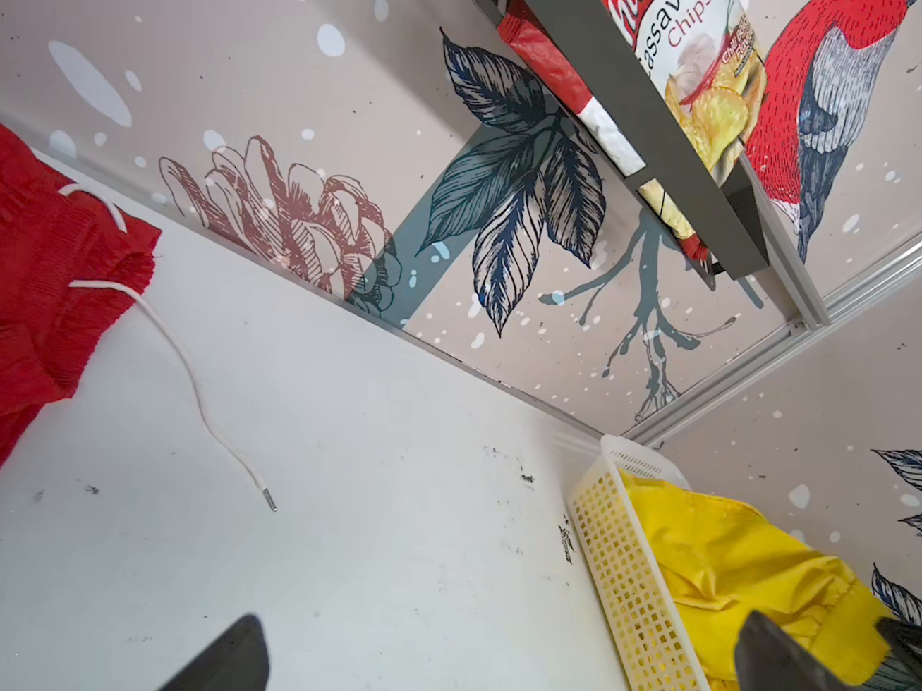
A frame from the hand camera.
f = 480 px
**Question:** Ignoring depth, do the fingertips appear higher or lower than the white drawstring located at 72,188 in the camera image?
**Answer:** In the camera image, the fingertips appear lower than the white drawstring located at 72,188.

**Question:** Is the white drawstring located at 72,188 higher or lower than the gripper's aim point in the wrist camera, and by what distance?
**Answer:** Should be 0.04 meters up.

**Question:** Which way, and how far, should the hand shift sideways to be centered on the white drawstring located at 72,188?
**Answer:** 0.30 meters left to line up with the white drawstring located at 72,188.

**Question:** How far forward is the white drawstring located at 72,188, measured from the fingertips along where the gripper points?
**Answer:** The white drawstring located at 72,188: 0.30 meters.

